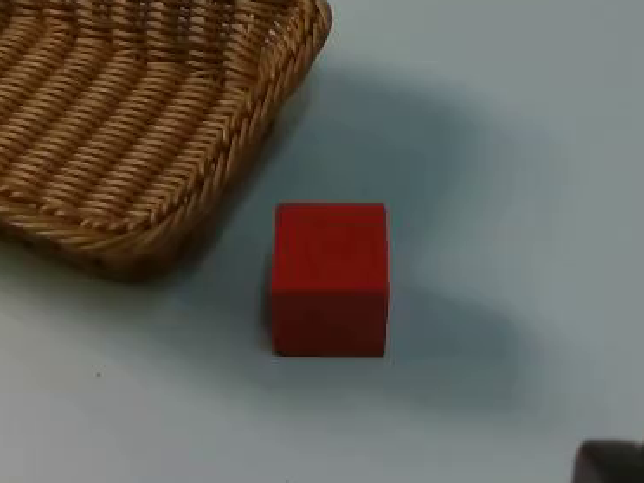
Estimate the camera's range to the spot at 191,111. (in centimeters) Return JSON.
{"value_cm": 57.2}
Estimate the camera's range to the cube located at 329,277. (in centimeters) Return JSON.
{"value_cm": 44.0}
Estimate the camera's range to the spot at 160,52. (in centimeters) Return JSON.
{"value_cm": 59.9}
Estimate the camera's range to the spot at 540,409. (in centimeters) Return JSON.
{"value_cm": 45.9}
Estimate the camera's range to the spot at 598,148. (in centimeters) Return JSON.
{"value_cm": 56.0}
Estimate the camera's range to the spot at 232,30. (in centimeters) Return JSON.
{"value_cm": 57.0}
